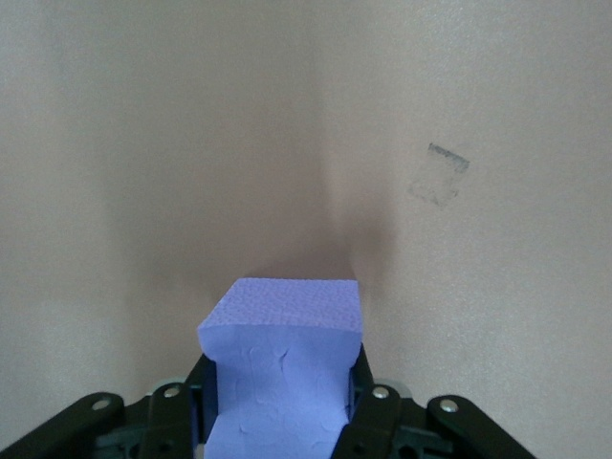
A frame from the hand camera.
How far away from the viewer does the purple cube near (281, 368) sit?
around 5.3in
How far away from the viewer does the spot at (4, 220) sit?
around 8.2in
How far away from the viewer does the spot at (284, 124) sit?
around 7.0in
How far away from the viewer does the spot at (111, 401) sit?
around 4.3in
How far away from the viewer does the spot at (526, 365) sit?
around 7.0in
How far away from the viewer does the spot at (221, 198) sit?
around 7.4in
